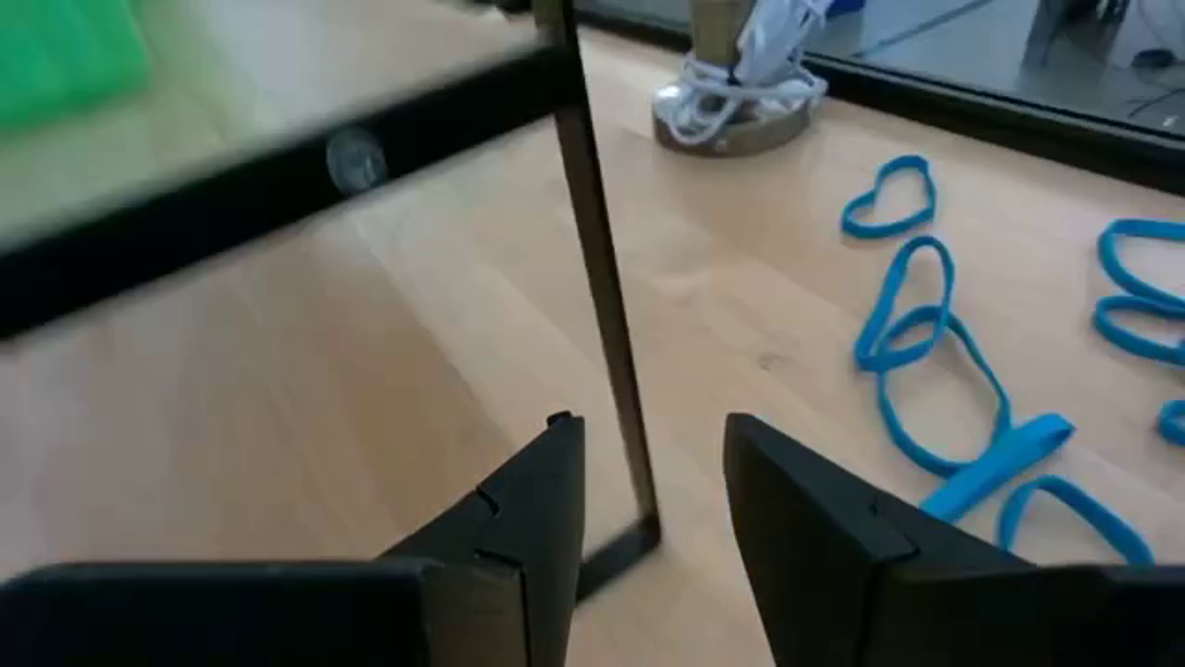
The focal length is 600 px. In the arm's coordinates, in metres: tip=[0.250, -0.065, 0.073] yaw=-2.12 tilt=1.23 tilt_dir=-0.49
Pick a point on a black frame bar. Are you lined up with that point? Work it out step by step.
Black frame bar: pixel (145, 239)
Spot straight below the gripper: (688, 626)
Error right in the image ~ -0.055 m
Error up in the image ~ -0.009 m, ignoring height (the point only appears above the landing spot because of the viewpoint)
Image right, in the arm's axes = (cos(yaw), sin(yaw)) = (cos(-2.12), sin(-2.12)) = (-0.522, -0.853)
Image up, in the arm's axes = (-sin(yaw), cos(yaw)) = (0.853, -0.522)
Move = error right * image right + error up * image up = -0.055 * (-0.522, -0.853) + (-0.009) * (0.853, -0.522) = (0.021, 0.052) m
Goal = tip + move = (0.250, -0.065) + (0.021, 0.052) = (0.271, -0.013) m
Length of the move = sqrt(0.021**2 + 0.052**2) = 0.056 m
Lined up (within 0.02 m)? 0.056 >= 0.02, so no
